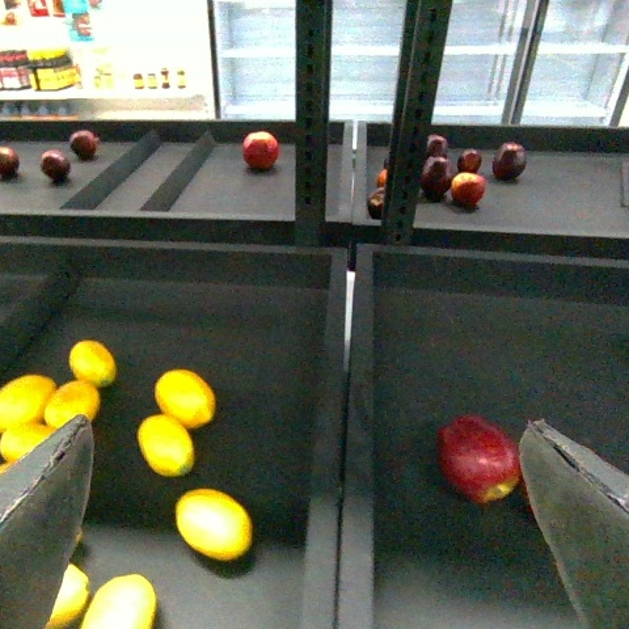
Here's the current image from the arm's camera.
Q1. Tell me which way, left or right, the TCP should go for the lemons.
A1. left

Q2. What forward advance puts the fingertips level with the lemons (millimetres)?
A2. about 257 mm

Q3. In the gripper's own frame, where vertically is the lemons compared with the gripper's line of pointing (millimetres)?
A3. 345 mm down

